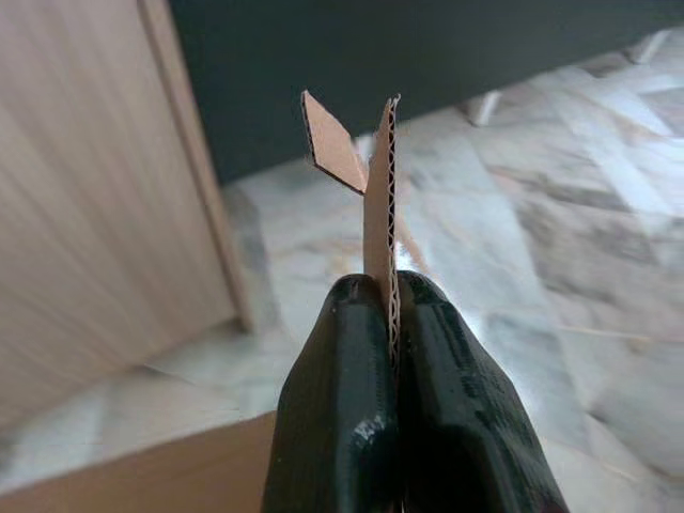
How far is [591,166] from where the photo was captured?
1020 millimetres

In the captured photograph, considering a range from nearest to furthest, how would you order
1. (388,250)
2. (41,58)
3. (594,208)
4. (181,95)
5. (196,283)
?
(388,250), (41,58), (181,95), (196,283), (594,208)

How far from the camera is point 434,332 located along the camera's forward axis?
67mm

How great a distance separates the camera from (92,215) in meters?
0.355

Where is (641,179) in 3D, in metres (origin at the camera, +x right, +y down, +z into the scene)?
(0.699, -0.179, 1.018)

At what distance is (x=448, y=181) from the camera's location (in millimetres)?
948

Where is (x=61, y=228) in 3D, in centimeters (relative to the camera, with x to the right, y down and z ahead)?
(-23.5, -2.1, 35.0)

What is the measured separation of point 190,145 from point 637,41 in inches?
40.33

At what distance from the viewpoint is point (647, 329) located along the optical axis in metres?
0.838

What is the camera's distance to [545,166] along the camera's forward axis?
39.45 inches

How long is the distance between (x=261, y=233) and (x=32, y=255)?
0.507 meters

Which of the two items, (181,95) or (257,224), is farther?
(257,224)

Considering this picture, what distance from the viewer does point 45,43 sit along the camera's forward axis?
0.244 m

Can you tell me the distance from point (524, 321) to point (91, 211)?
2.413ft

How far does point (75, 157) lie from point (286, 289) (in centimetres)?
52.7

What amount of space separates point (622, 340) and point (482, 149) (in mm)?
497

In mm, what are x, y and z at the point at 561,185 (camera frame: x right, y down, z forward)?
(488, -157, 980)

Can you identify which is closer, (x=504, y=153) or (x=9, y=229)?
(x=9, y=229)

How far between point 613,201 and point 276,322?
797mm

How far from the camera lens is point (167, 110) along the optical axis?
1.041 ft

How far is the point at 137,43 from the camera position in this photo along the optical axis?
27.0cm

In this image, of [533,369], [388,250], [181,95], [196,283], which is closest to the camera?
[388,250]

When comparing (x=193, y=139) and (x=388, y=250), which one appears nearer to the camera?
(x=388, y=250)
